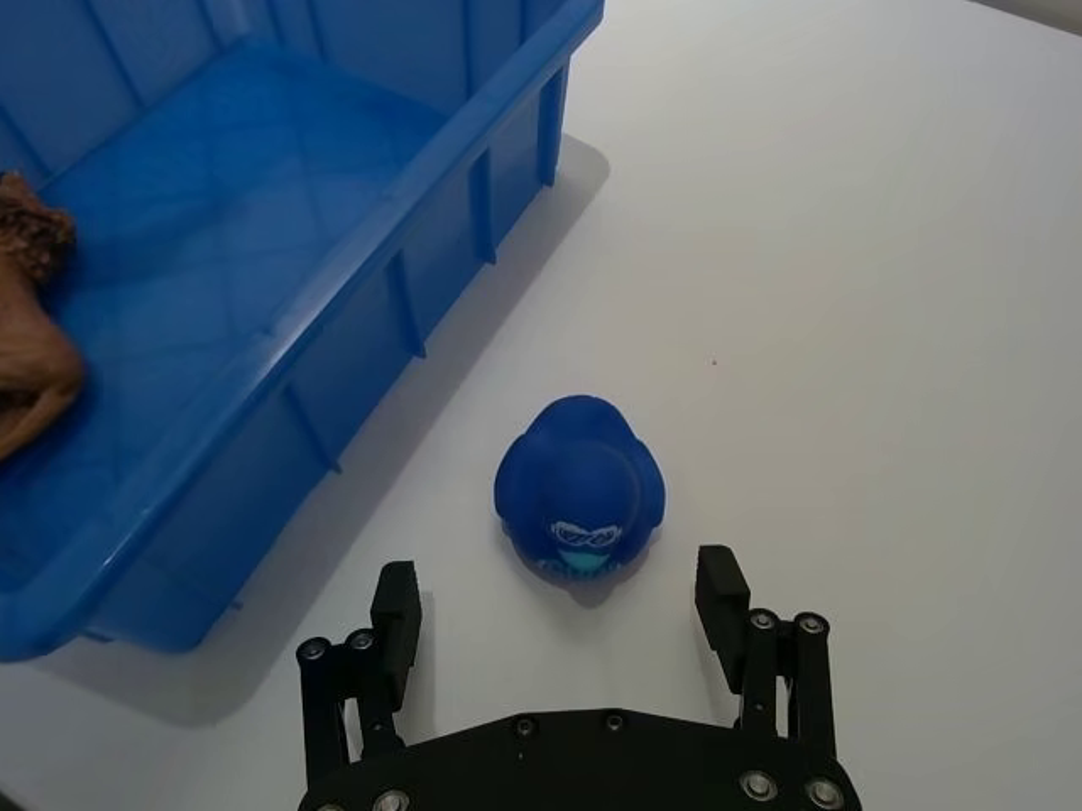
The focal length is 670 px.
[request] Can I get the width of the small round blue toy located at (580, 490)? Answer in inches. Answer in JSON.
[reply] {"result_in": 1.8}
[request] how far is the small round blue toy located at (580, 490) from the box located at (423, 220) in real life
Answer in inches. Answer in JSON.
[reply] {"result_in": 3.2}
